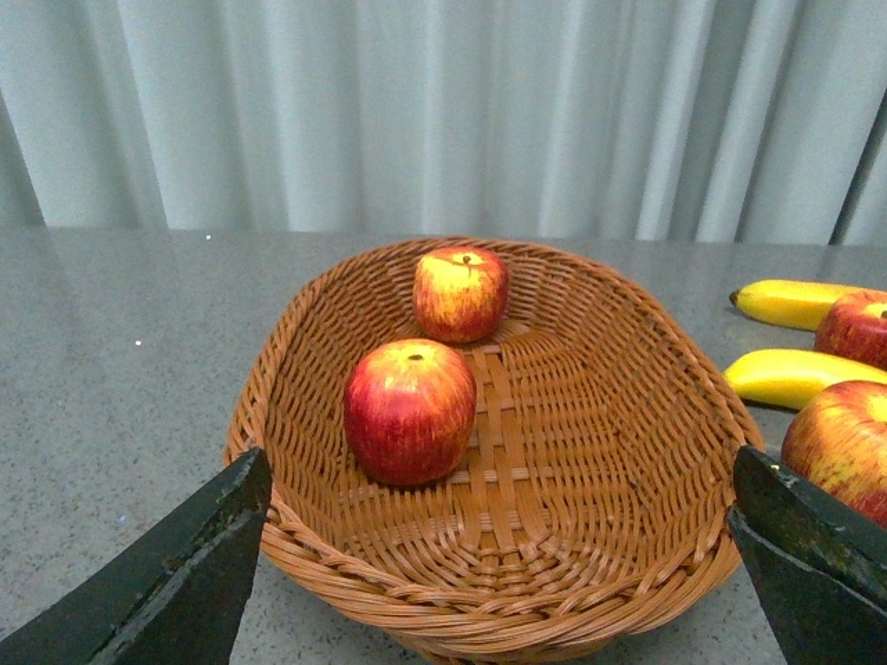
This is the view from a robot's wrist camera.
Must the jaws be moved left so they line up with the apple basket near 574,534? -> no
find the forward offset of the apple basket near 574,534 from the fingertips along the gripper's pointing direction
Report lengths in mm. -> It's 102mm.
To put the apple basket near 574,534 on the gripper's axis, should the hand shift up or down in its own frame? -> Move the gripper down.
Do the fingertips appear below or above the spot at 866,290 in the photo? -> In the photo, the fingertips are below the spot at 866,290.
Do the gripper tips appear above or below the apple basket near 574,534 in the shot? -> The gripper tips appear above the apple basket near 574,534 in the shot.
